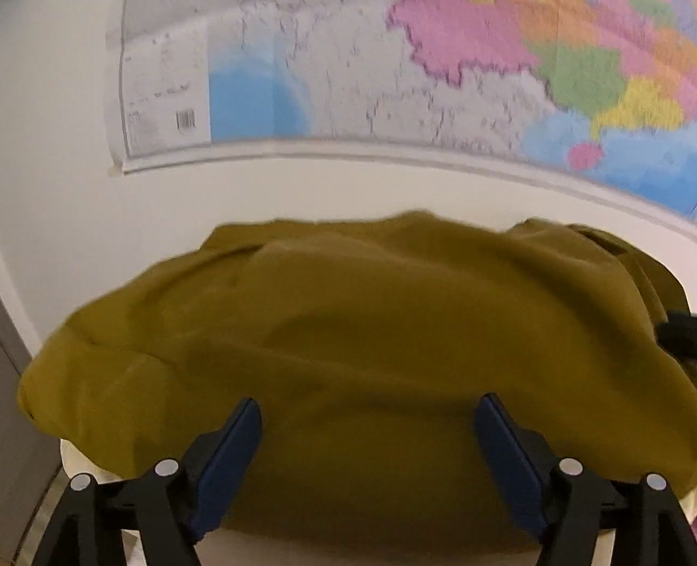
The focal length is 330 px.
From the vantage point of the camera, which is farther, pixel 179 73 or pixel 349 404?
pixel 179 73

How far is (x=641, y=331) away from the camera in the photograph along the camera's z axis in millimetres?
102

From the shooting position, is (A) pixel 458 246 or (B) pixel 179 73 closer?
(A) pixel 458 246

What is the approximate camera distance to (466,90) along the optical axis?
0.711 ft

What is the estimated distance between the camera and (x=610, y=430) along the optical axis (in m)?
0.089

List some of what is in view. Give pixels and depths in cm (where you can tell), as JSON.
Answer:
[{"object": "large mustard-olive garment", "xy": [367, 321]}, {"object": "coloured wall map", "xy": [475, 51], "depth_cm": 19.5}, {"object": "cream cushion", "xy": [410, 563], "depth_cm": 8.1}]

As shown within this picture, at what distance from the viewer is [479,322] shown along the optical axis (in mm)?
130

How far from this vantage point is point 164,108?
272mm

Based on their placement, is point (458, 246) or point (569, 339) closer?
point (569, 339)

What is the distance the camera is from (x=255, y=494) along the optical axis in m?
0.099

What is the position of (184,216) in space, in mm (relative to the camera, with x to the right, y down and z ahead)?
(-190, -79, 345)

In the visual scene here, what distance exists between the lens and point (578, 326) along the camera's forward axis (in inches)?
4.86

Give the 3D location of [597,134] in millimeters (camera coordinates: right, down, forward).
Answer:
(206, -132, 199)

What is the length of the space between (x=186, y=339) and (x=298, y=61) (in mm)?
231

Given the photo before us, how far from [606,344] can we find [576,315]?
2.0 centimetres

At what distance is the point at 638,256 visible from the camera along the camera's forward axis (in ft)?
0.524

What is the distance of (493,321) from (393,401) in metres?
0.055

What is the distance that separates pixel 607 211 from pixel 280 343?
0.300 metres
